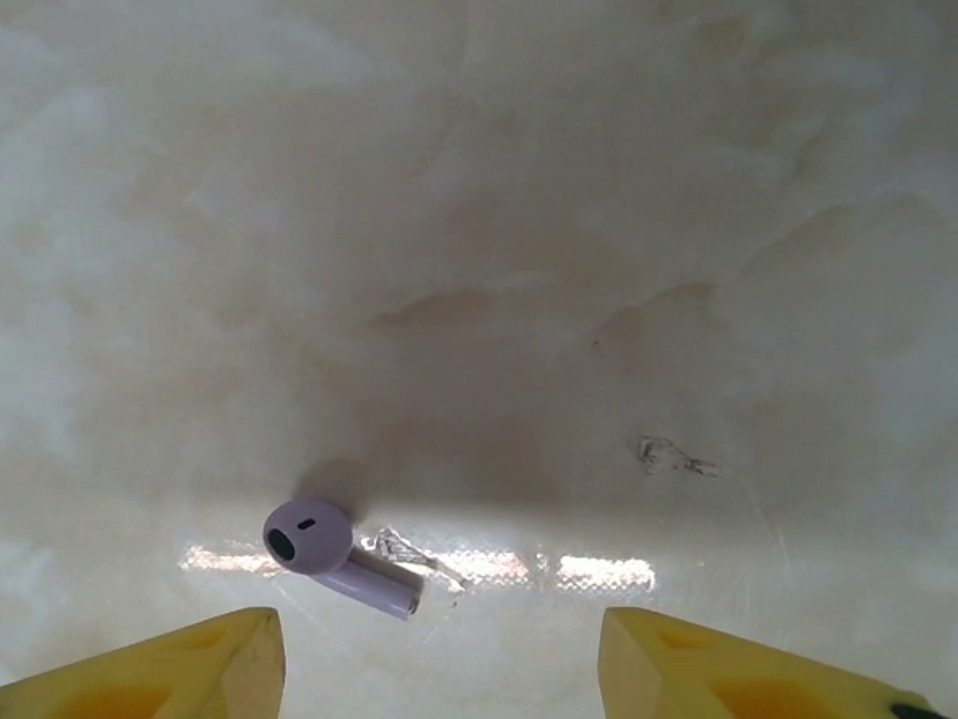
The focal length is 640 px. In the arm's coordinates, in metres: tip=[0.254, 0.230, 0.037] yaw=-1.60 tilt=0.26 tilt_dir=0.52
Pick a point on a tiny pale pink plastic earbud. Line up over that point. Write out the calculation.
Tiny pale pink plastic earbud: pixel (309, 535)
Where the gripper would land: (462, 548)
Error right in the image ≈ -0.026 m
Error up in the image ≈ 0.007 m
Image right, in the arm's axes = (cos(yaw), sin(yaw)) = (cos(-1.60), sin(-1.60)) = (-0.029, -1.000)
Image up, in the arm's axes = (-sin(yaw), cos(yaw)) = (1.000, -0.029)
Move = error right × image right + error up × image up = -0.026 × (-0.029, -1.000) + 0.007 × (1.000, -0.029) = (0.008, 0.026) m
Target = tip + move = (0.254, 0.230) + (0.008, 0.026) = (0.262, 0.256) m
Distance to move = √(0.008² + 0.026²) = 0.027 m
Lined up before the move (within 0.02 m)? 0.027 ≥ 0.02, so no
